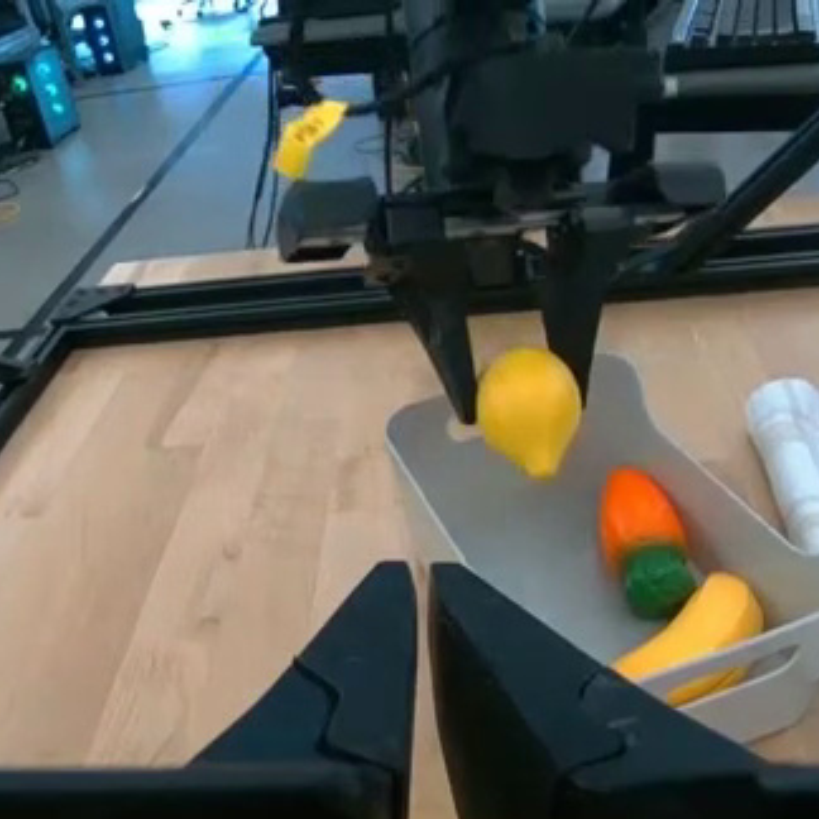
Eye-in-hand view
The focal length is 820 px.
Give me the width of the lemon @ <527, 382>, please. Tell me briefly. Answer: In reality, the lemon @ <527, 382> is 42 mm wide.
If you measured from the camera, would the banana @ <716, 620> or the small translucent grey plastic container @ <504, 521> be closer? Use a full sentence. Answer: Of the small translucent grey plastic container @ <504, 521> and the banana @ <716, 620>, the one nearer the lens is the banana.
